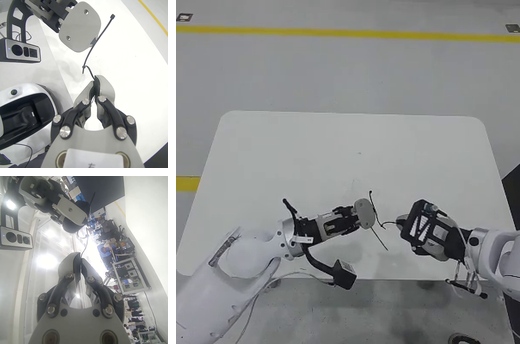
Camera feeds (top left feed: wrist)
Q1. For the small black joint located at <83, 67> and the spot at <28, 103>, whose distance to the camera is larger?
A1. spot at <28, 103>

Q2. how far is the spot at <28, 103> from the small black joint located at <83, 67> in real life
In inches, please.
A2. 26.9

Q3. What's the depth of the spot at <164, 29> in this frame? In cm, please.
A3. 125.1

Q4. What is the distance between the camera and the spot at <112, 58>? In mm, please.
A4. 388

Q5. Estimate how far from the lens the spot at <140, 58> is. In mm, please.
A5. 392

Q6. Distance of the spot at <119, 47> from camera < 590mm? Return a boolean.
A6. true

